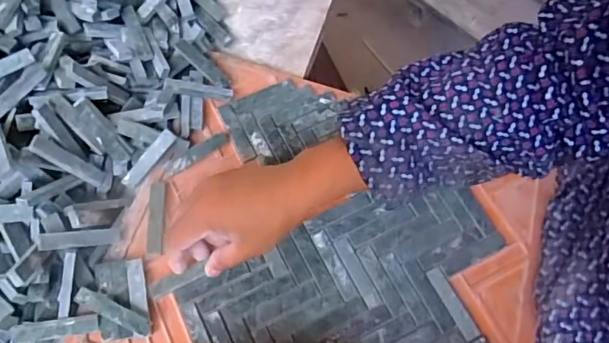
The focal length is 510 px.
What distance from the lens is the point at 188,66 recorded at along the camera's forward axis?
49.9cm

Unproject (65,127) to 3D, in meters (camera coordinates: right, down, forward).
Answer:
(-0.204, -0.037, 0.437)

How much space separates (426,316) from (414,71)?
0.200m

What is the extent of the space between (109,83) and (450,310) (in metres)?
0.364

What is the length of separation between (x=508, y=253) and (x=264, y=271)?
21.5 cm

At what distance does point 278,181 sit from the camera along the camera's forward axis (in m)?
0.380

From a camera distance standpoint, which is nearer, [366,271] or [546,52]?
[546,52]

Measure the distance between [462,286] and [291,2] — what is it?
0.340m

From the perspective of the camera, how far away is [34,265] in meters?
0.387

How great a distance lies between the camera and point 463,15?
1008 millimetres

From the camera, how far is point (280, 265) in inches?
17.09

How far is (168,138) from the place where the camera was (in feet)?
1.473

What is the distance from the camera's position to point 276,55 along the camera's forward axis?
52.8cm

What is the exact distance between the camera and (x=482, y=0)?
1.040 meters

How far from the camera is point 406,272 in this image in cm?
43.8

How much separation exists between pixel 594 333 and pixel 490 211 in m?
0.137

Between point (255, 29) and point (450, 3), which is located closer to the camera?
point (255, 29)

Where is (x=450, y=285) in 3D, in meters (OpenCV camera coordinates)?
(0.124, 0.097, 0.436)

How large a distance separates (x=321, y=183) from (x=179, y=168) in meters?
0.149

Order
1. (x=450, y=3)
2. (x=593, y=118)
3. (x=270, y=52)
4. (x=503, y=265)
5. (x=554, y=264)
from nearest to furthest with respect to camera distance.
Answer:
(x=593, y=118), (x=554, y=264), (x=503, y=265), (x=270, y=52), (x=450, y=3)

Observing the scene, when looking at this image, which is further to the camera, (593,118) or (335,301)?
(335,301)

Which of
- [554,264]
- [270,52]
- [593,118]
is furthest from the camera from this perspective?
[270,52]

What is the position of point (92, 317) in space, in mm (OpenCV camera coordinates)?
(-168, 115, 405)
